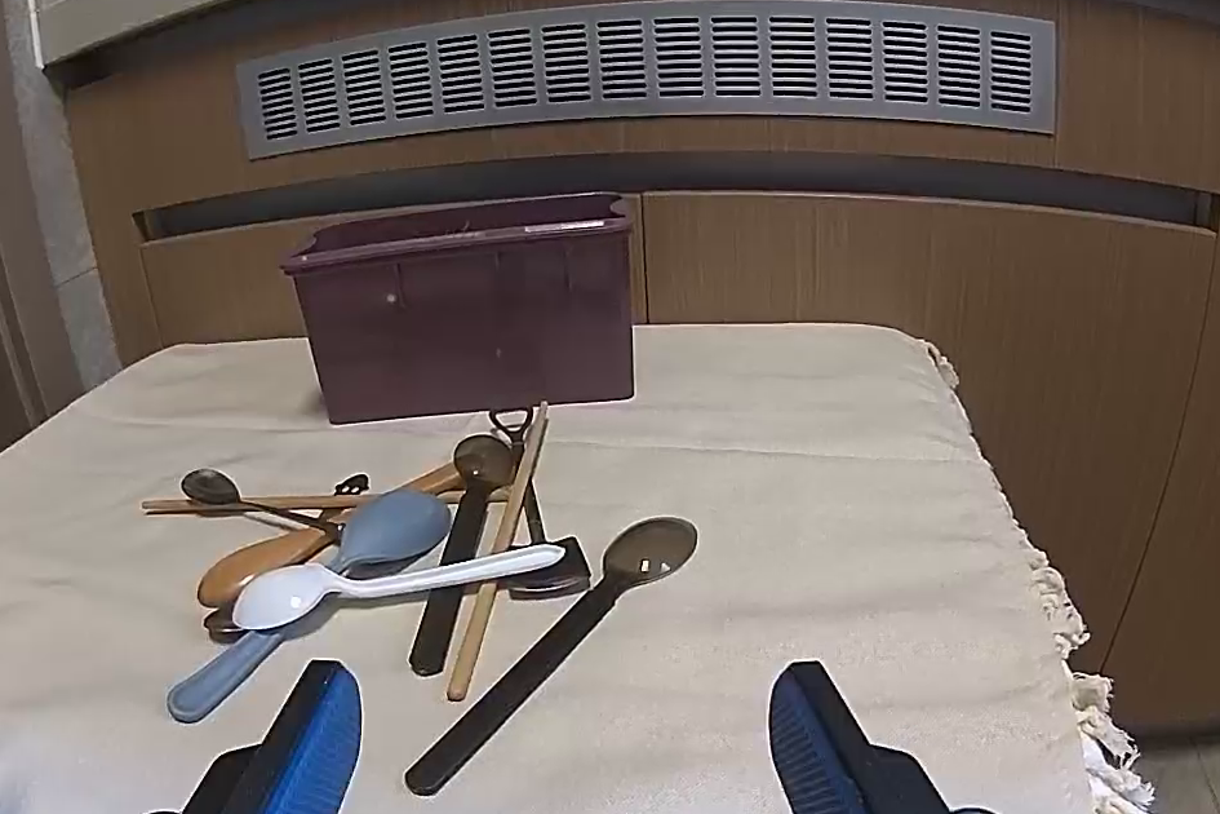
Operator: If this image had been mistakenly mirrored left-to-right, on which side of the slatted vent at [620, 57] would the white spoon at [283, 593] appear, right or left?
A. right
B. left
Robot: A
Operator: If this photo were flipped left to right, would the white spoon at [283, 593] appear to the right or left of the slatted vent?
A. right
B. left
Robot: A
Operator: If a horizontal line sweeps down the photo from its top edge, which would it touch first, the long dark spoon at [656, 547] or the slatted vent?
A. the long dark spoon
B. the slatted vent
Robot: B
